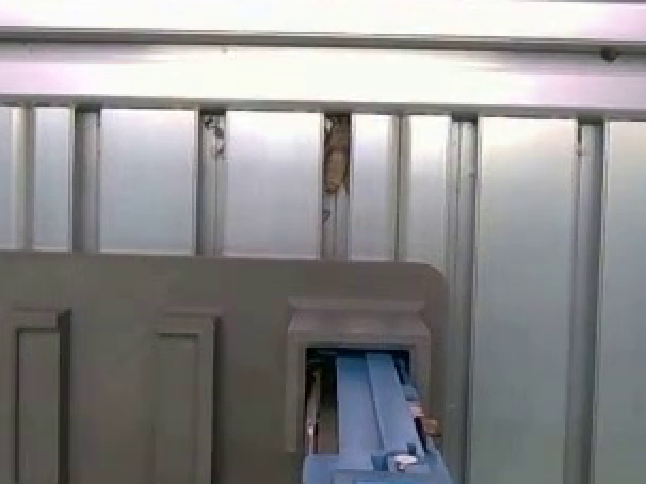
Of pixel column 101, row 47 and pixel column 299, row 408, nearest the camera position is pixel column 299, row 408.
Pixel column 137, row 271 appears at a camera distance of 26 cm.
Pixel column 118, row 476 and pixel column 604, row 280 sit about 17 cm from each other.
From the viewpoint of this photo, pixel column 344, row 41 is 27 cm away.
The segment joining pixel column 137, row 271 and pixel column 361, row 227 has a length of 7 cm.
